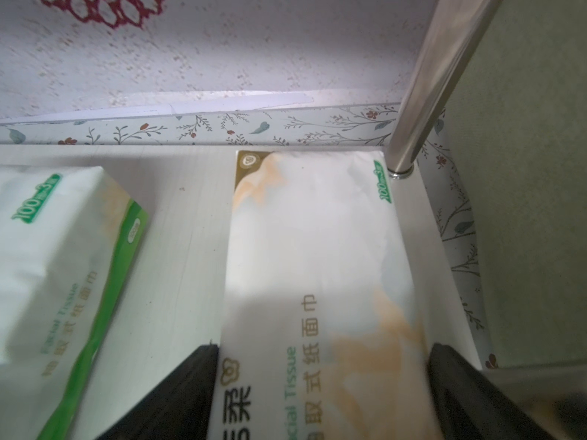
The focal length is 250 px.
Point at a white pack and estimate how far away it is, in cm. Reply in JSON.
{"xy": [317, 240], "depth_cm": 11.3}
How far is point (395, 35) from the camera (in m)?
0.335
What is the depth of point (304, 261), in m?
0.108
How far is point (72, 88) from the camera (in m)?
0.313
